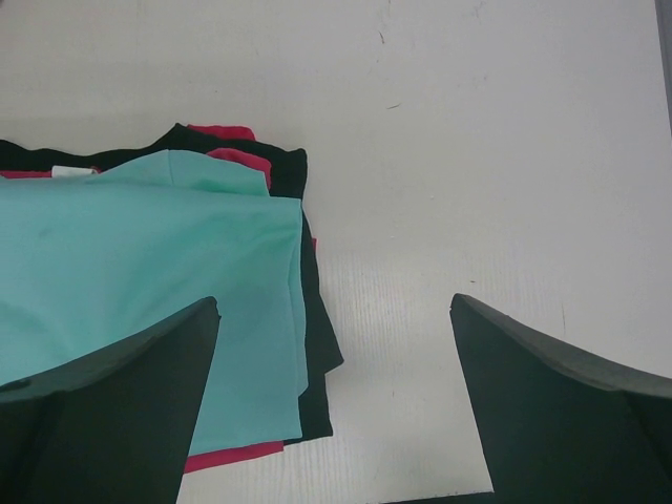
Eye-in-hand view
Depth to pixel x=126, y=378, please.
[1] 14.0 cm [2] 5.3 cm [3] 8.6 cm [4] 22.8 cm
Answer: 3
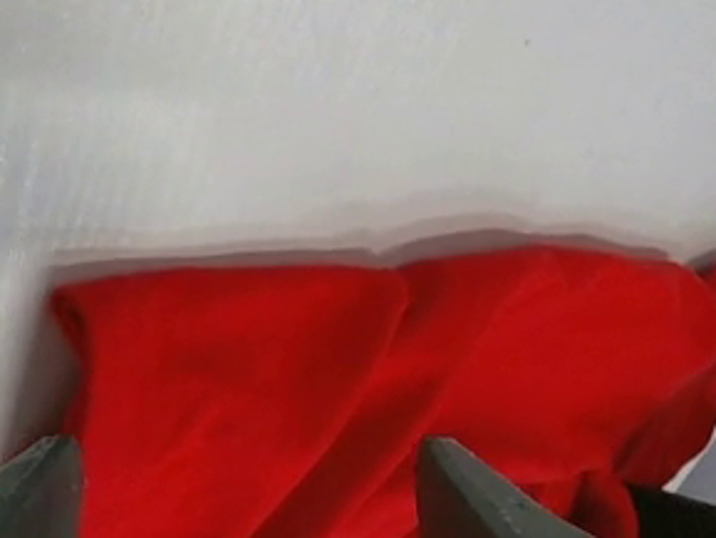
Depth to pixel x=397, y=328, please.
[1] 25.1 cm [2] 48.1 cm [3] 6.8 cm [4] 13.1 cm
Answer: 1
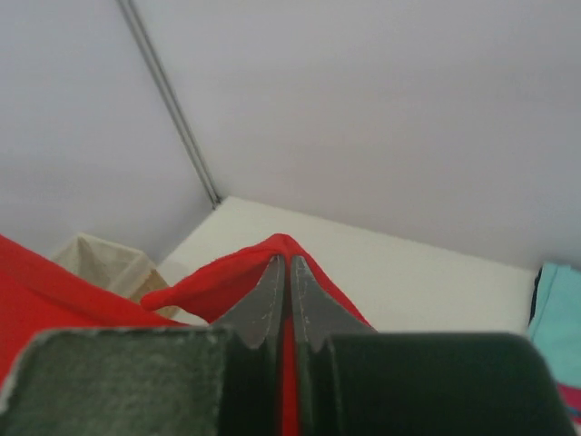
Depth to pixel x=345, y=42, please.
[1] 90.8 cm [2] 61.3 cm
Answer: 2
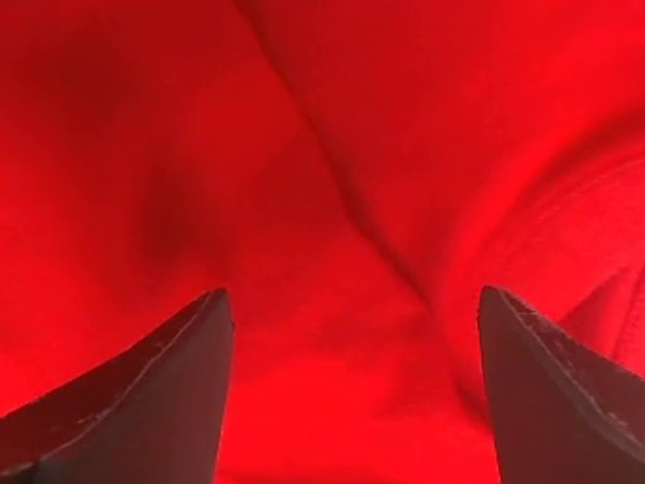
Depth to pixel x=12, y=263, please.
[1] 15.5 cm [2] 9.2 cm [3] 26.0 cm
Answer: 1
